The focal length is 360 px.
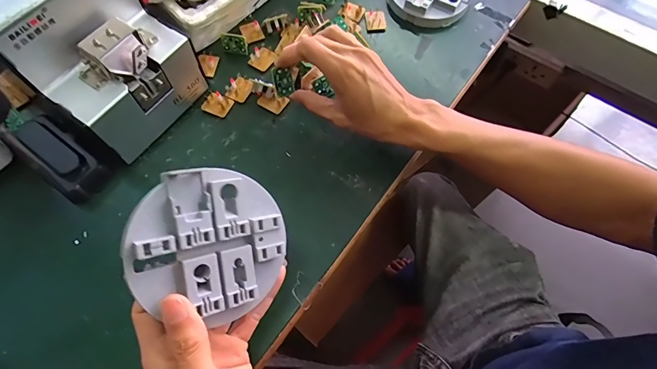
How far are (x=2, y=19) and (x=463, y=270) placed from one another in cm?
57.6

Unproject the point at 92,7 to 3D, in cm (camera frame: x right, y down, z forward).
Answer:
(-20.5, -15.4, 31.7)

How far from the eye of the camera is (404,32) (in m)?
0.46

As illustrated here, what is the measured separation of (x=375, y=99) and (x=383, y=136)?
36 millimetres

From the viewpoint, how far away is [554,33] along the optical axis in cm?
48.9

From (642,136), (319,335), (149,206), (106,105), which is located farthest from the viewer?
(642,136)

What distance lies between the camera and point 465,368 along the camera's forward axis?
0.46 meters

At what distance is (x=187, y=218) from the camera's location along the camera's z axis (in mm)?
228

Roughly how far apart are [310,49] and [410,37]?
0.19 meters

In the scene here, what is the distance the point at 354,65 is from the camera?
32.4 centimetres

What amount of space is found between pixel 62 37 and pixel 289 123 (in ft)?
0.72

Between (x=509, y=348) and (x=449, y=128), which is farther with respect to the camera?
(x=509, y=348)

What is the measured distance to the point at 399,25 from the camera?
0.46 m

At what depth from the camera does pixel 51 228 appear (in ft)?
1.16

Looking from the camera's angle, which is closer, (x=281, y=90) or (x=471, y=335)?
(x=281, y=90)

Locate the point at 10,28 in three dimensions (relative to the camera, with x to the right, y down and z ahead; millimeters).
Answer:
(-236, -115, 271)

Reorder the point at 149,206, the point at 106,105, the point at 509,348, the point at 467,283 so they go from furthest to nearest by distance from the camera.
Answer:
the point at 467,283 → the point at 509,348 → the point at 106,105 → the point at 149,206

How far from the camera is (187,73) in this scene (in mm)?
377

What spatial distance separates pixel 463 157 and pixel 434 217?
11.97 inches

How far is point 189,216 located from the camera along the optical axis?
22.9cm

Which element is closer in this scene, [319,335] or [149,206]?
[149,206]

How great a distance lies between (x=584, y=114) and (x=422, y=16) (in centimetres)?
124.7

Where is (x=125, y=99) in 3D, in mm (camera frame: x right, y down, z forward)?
(-182, -76, 328)
